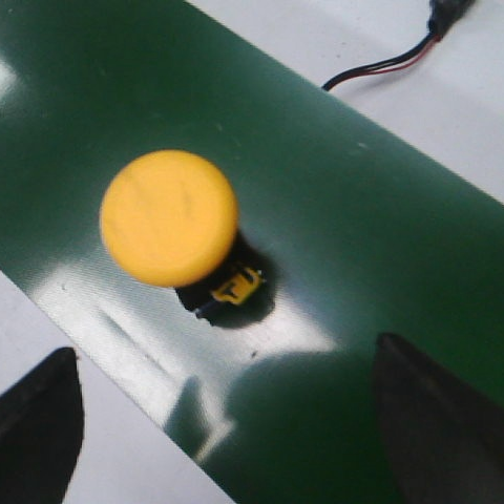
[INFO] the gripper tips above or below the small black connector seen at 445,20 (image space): below
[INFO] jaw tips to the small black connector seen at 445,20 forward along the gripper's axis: 21 centimetres
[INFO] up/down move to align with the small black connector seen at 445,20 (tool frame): up: 8 centimetres
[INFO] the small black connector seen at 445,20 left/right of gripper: right
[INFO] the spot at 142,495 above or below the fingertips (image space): below
